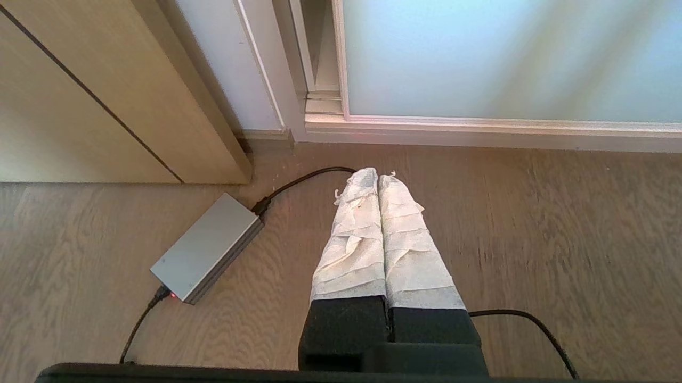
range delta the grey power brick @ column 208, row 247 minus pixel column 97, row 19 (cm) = 28.8
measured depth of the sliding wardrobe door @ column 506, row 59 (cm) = 60.7
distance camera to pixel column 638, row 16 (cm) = 52.0
